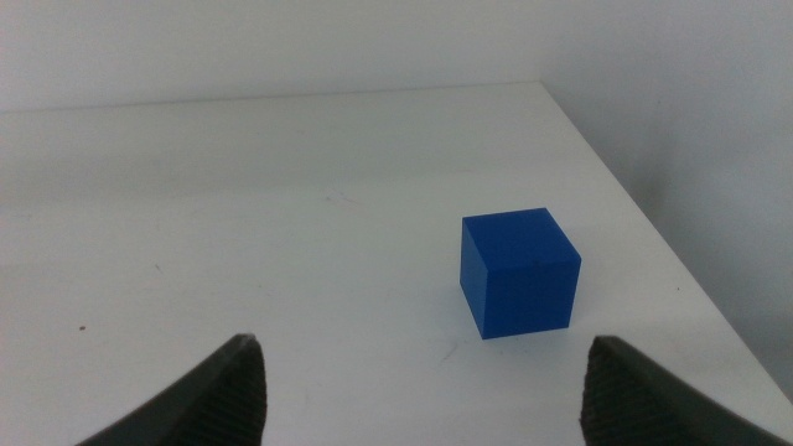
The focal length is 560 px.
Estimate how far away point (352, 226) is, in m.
0.41
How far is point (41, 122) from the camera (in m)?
0.57
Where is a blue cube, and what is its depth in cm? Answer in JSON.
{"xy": [518, 255], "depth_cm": 29.3}
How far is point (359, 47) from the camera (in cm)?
60.2
